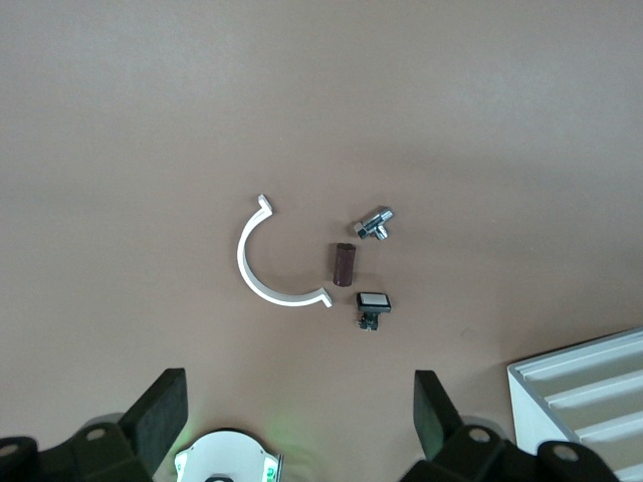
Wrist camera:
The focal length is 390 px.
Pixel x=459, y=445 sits 102 millimeters from the camera.
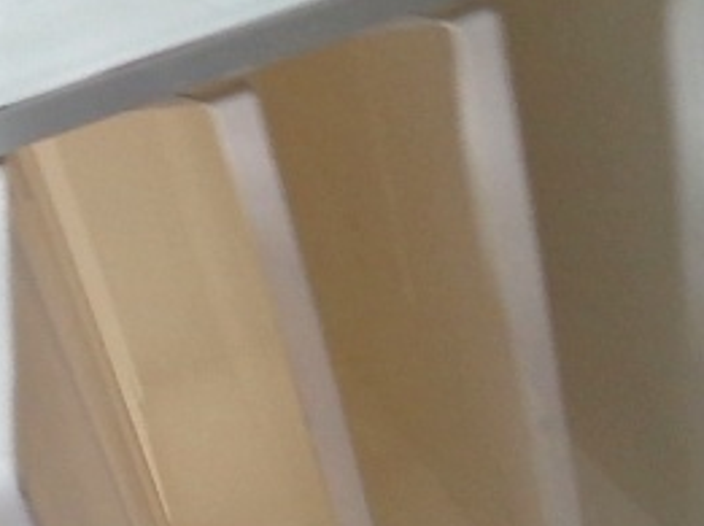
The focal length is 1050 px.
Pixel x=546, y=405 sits 336 millimeters from the camera.
